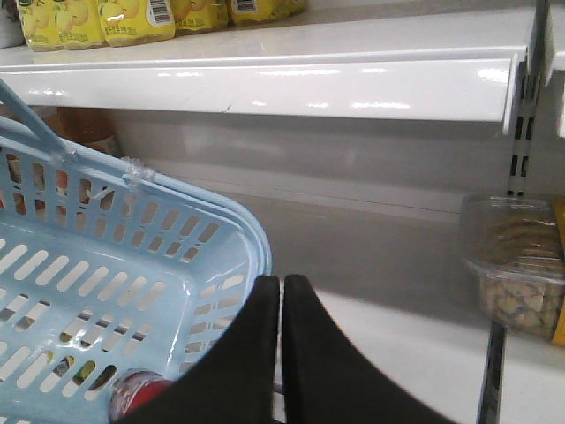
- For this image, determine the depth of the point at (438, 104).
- Roughly 0.216 metres.
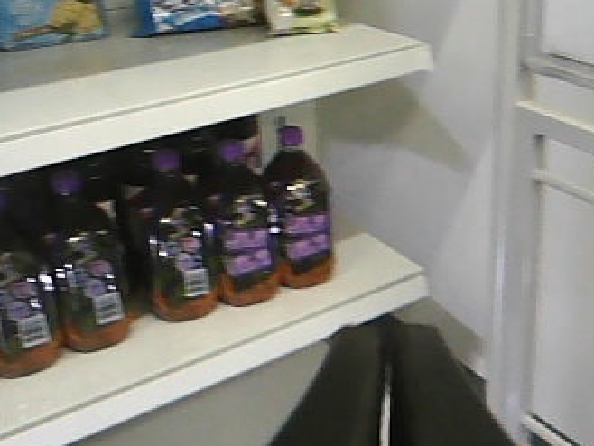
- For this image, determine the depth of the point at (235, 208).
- Roughly 1.060 metres.
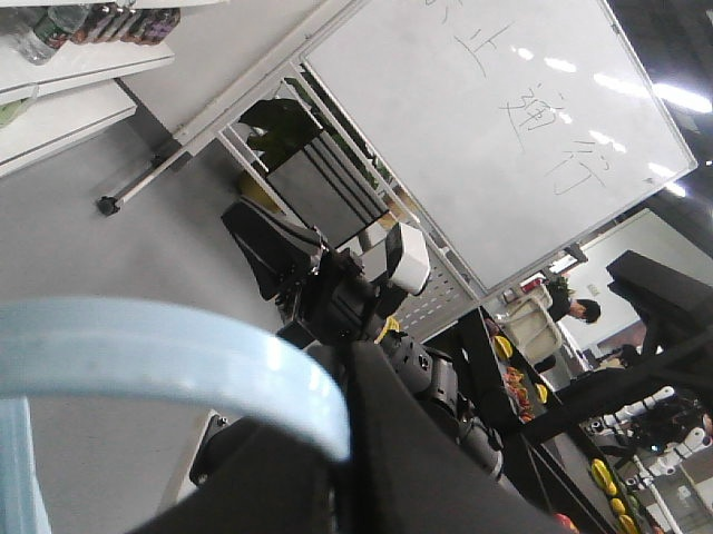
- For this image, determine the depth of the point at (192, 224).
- Roughly 2.303 metres.
